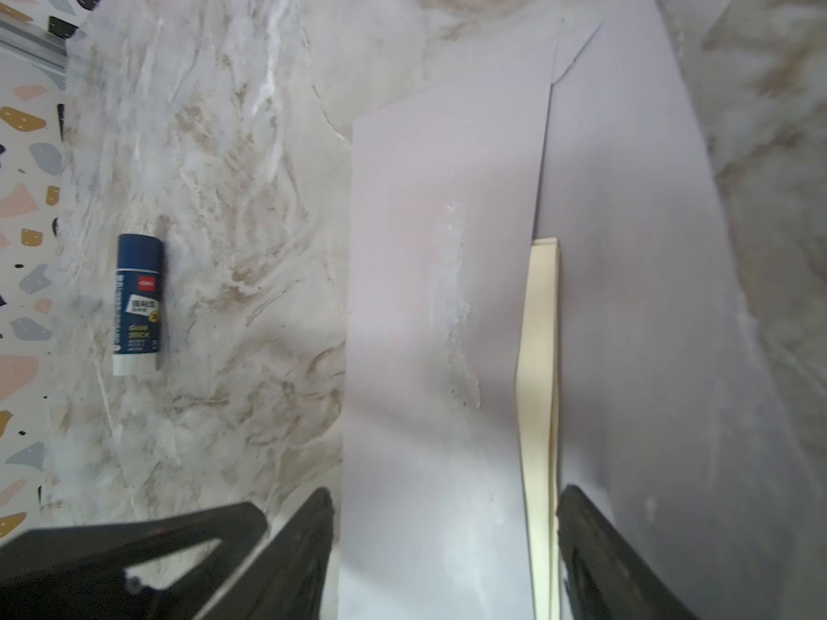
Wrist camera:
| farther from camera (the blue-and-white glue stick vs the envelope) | The blue-and-white glue stick. |
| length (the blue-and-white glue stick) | 9.7 cm. |
